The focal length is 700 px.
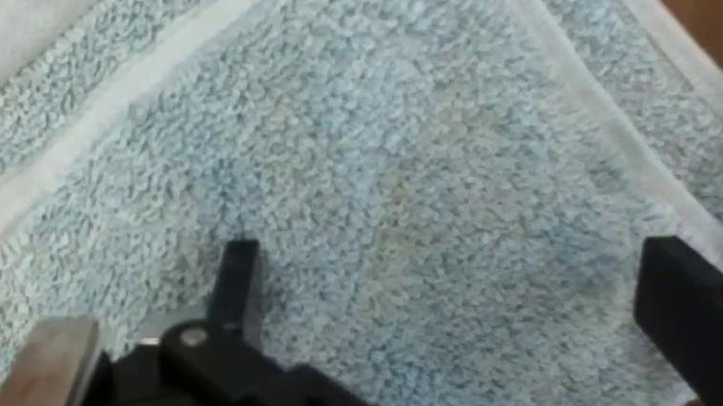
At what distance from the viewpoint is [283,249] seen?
17.0 centimetres

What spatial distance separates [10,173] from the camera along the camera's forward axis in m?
0.163

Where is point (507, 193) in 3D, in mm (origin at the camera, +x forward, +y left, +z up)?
(171, -35, 2)

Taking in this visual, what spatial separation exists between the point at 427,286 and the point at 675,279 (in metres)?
0.057

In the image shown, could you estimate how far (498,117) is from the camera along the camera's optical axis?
168mm

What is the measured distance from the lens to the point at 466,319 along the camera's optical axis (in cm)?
17.8

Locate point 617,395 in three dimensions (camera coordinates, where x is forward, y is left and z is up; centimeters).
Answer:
(18.2, -6.5, -4.9)

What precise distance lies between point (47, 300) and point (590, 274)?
13.4 cm

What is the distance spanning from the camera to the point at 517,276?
0.176 metres

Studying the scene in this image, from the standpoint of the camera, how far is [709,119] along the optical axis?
7.02 inches

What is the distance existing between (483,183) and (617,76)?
4.2 centimetres

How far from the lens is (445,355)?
179 millimetres

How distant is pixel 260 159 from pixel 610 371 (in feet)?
0.340

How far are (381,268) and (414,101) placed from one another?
4.2cm

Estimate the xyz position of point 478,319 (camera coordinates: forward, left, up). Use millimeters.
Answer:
(178, -29, -29)

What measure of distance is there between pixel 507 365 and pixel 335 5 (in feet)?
0.326

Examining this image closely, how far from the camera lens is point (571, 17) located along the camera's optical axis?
0.169m

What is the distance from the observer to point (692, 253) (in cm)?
14.7
